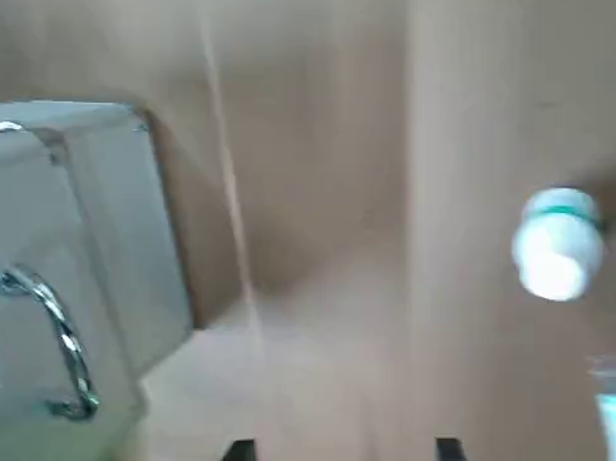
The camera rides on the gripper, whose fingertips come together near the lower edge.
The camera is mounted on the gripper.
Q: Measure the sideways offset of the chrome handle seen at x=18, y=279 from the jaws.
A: Left: 8 in.
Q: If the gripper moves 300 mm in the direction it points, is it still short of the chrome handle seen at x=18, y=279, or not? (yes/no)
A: No.
